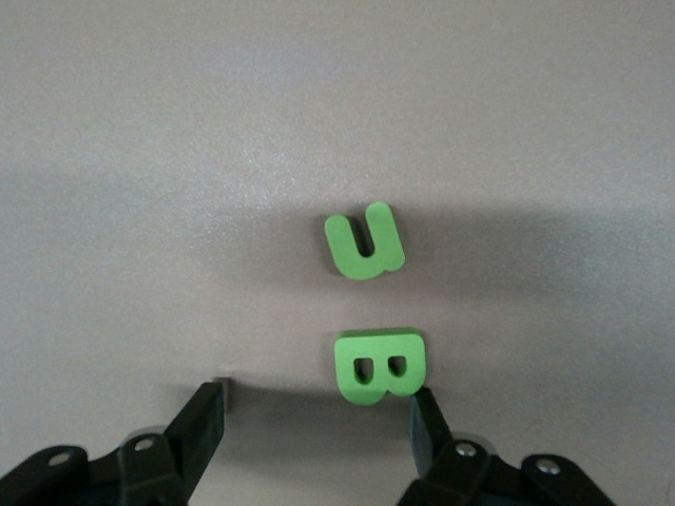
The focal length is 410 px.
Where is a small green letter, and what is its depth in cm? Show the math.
Pixel: (392, 352)
Endpoints: (336, 369), (425, 364)
Size in the image = √((425 − 336)² + (369 − 364)²) = 89 px
Physical size ≈ 3.1 cm
Depth = focal length × physical size ÷ size in the image = 410 × 3.1 ÷ 89 = 14.3 cm
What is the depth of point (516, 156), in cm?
14.0
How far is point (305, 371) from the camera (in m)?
0.152
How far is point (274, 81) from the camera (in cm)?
14.4
